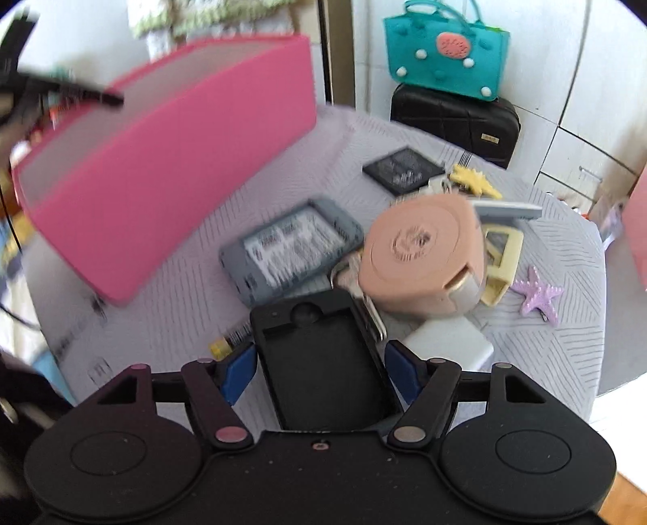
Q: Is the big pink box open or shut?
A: The pink box is open, with its hollow inside showing.
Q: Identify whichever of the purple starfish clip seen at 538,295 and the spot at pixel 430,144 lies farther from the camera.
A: The spot at pixel 430,144.
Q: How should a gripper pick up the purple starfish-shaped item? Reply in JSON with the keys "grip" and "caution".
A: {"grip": "pinch it gently across its central body", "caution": "avoid bending or snapping its thin arms"}
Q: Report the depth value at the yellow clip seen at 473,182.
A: About 0.234 metres.
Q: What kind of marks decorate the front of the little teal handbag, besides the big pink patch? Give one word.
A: Dots
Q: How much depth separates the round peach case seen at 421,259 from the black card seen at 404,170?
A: About 0.103 metres.
